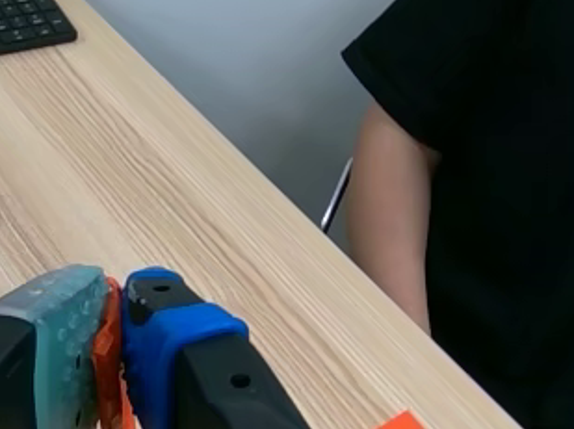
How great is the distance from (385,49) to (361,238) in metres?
0.184

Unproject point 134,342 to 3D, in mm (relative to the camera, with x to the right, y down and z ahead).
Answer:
(-24, 20, 113)

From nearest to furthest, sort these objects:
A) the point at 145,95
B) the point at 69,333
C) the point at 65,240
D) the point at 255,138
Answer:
the point at 69,333, the point at 65,240, the point at 145,95, the point at 255,138

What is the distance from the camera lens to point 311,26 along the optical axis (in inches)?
35.23

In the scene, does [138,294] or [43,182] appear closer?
[138,294]

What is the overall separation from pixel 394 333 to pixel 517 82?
0.828 feet

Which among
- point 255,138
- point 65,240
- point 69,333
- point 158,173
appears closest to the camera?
point 69,333

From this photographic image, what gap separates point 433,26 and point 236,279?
1.011ft

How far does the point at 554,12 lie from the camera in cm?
63.6

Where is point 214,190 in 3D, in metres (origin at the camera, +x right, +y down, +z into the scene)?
(-0.063, -0.020, 0.630)

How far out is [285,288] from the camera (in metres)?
0.567

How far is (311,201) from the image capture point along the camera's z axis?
1073 mm

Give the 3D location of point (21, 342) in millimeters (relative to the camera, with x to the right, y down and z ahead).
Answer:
(-35, 17, 92)

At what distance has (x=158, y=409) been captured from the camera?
104 millimetres

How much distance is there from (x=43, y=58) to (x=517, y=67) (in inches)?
17.18

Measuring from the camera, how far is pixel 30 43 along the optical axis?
709 millimetres

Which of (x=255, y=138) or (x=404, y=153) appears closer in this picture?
(x=404, y=153)

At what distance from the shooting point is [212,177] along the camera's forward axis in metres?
0.640

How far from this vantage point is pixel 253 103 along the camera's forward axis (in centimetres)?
96.6

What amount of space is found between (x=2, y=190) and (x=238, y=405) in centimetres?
53.6

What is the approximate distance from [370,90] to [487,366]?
0.286 m

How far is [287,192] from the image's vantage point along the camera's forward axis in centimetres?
106.3

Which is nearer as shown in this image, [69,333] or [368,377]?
[69,333]
